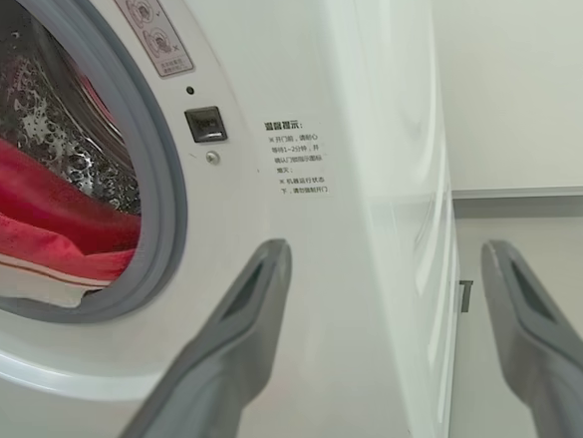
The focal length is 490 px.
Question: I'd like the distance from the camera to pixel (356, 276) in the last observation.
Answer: About 29.6 centimetres from the camera.

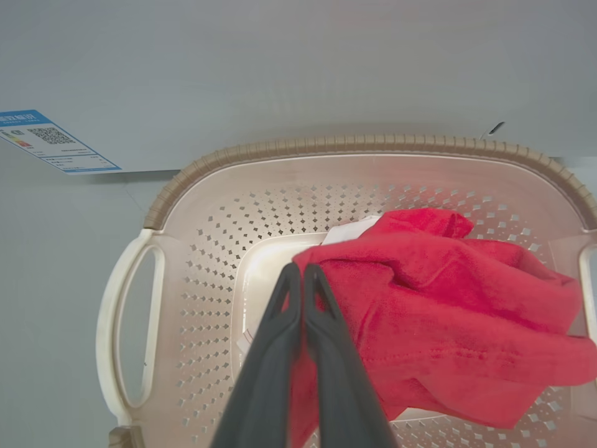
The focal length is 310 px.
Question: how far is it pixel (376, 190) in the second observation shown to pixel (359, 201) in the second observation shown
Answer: Looks like 1.5 centimetres.

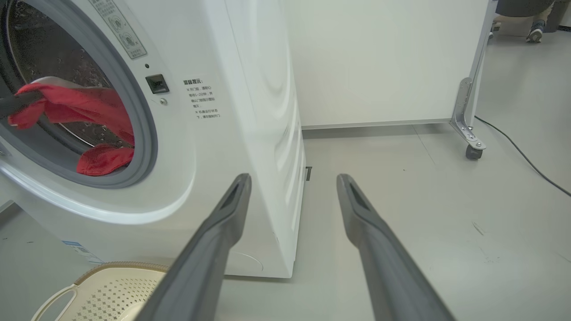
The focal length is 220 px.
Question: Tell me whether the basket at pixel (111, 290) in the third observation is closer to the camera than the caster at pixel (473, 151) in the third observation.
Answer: Yes

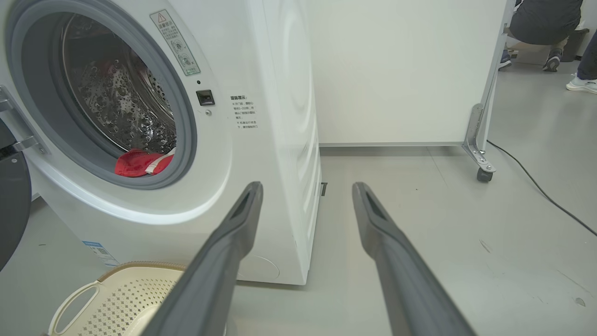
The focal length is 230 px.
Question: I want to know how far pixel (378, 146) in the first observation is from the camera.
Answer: Close to 28.6 centimetres.

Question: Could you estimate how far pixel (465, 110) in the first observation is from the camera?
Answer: Approximately 80.7 centimetres.

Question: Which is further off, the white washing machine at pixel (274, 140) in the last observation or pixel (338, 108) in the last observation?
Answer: Pixel (338, 108) in the last observation, it's more distant.

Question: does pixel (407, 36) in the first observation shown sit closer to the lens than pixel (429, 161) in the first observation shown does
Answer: Yes

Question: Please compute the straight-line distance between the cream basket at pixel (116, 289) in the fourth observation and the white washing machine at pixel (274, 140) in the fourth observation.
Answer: About 48.3 centimetres.

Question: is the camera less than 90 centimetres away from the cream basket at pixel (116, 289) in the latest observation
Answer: Yes

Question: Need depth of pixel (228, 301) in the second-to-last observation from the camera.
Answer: The depth is 47.0 centimetres.

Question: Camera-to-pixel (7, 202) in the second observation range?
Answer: About 27.8 centimetres from the camera.

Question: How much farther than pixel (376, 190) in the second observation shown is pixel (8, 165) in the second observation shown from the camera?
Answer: Roughly 9.8 centimetres farther from the camera.

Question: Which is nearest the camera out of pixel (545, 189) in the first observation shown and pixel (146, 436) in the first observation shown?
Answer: Should be pixel (146, 436) in the first observation shown.

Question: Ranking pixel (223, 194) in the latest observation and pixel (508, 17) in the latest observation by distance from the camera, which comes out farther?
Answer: Pixel (508, 17) in the latest observation is the farther one.

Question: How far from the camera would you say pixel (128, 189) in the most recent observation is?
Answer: That's 43.7 centimetres.

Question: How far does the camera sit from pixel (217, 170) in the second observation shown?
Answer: Maybe 18.2 centimetres.

